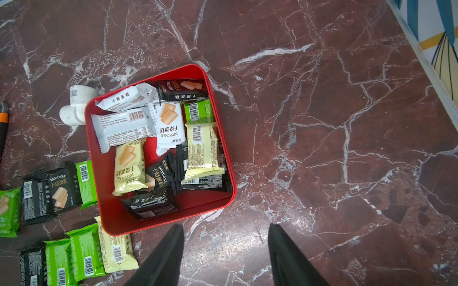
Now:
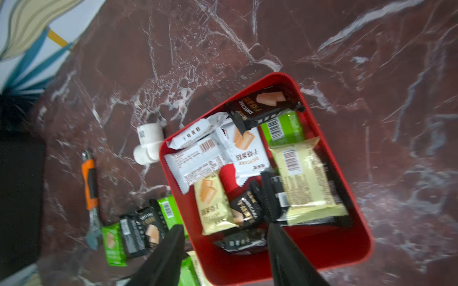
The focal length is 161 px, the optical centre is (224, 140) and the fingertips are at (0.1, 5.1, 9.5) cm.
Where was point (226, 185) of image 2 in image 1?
[147, 154]
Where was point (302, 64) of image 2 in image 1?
[223, 71]
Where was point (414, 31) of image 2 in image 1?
[288, 69]
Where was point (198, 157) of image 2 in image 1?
[125, 123]
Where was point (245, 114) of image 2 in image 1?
[166, 89]
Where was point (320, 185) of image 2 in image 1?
[212, 152]
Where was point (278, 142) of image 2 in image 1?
[194, 122]
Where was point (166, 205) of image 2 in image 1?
[84, 168]
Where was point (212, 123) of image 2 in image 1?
[141, 93]
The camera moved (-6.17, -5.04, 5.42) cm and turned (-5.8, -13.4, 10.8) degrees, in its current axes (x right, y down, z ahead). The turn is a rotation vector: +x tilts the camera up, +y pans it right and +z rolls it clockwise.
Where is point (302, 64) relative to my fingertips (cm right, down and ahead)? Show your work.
Same point in image 1: (223, 71)
Lens distortion: small
With the camera's turn undone = (223, 71) rotated by (5.8, 13.4, -10.8) degrees = (246, 47)
Shift in x = 246 − 302 = -56 px
Pixels from centre = 246 − 224 = 22 px
Depth = (focal length × move right − pixels from centre × move ahead) / shift = (161 × (-6.17) − 22 × 5.42) / (-56) = (-993.37 − 119.24) / (-56) = -1112.61 / (-56) = 19.9 cm
Right of the camera ≈ 9.5 cm
Down from the camera ≈ -8.8 cm
From the fingertips = (right, down, depth) − fingertips = (9.5, -8.8, 19.9) − (0.1, 5.1, 9.5) = (9.4, -13.9, 10.4) cm
Between the fingers? no
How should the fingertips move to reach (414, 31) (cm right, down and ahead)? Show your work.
Same point in image 1: (288, 69)
Lens distortion: small
With the camera's turn undone = (288, 69) rotated by (5.8, 13.4, -10.8) degrees = (323, 21)
Shift in x = 323 − 414 = -91 px
Pixels from centre = 323 − 224 = 99 px
Depth = (focal length × move right − pixels from centre × move ahead) / shift = (161 × (-6.17) − 99 × 5.42) / (-91) = (-993.37 − 536.58) / (-91) = -1529.95 / (-91) = 16.8 cm
Right of the camera ≈ 19.9 cm
Down from the camera ≈ -10.6 cm
From the fingertips = (right, down, depth) − fingertips = (19.9, -10.6, 16.8) − (0.1, 5.1, 9.5) = (19.8, -15.7, 7.3) cm
Between the fingers? no
